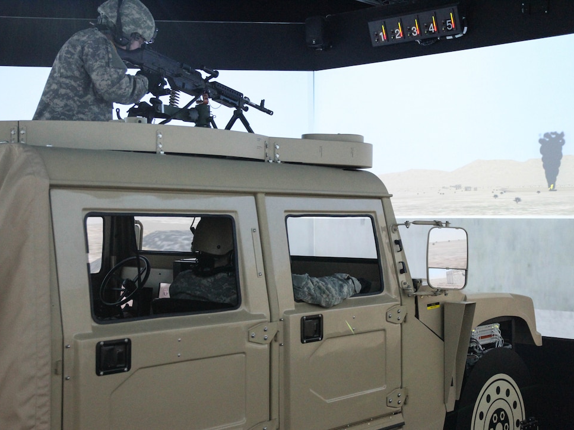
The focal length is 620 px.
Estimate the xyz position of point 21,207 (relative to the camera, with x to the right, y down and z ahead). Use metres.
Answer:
(-0.89, -0.02, 2.10)

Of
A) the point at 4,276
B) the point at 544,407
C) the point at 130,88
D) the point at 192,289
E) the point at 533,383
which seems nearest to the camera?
the point at 4,276

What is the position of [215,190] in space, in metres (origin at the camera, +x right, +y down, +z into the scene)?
(-0.30, -0.10, 2.63)

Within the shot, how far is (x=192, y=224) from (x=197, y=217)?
0.09m

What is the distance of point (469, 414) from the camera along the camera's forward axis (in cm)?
359

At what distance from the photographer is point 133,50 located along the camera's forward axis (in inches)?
151

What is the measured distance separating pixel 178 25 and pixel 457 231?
5825 millimetres

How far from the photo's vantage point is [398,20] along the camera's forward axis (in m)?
7.19

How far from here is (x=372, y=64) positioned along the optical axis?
27.3 feet

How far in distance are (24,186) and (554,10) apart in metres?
6.12

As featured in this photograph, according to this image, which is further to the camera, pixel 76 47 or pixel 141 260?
pixel 141 260

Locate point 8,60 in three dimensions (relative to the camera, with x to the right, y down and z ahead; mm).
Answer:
(-3392, -1884, 7589)

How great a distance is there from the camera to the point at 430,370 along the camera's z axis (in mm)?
3370

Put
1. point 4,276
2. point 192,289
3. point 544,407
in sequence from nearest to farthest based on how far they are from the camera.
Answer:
point 4,276
point 192,289
point 544,407

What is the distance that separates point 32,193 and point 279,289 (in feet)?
3.68

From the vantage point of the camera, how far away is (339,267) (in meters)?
3.77

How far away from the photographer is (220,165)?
2765mm

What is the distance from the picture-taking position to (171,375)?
2.34m

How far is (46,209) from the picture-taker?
7.01ft

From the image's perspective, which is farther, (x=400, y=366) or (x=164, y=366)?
(x=400, y=366)

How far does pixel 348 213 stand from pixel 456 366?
3.71 feet

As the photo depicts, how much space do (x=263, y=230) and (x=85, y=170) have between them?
0.82 metres

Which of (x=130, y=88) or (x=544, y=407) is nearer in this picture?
(x=130, y=88)
